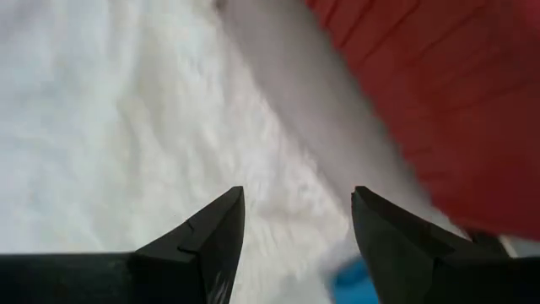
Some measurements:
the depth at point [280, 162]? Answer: 0.320 m.
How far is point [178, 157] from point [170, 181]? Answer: 0.029 m.
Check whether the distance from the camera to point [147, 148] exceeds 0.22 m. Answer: Yes.
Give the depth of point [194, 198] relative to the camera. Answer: 0.307 m.
